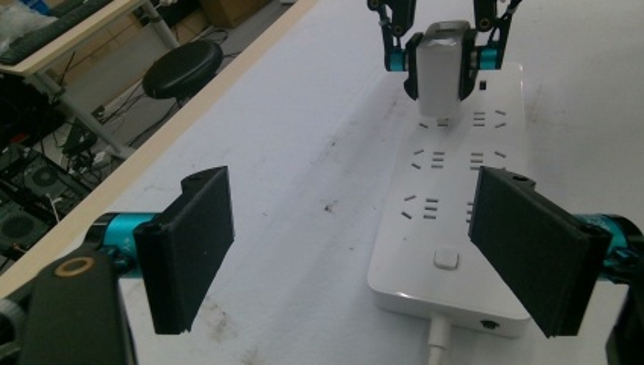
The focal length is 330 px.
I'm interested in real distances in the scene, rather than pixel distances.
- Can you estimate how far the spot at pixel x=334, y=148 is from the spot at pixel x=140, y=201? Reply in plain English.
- The distance is about 0.218 m.
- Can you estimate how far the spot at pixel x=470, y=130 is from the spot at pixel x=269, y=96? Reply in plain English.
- The distance is about 0.250 m.
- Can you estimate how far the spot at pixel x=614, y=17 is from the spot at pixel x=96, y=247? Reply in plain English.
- The distance is about 0.449 m.
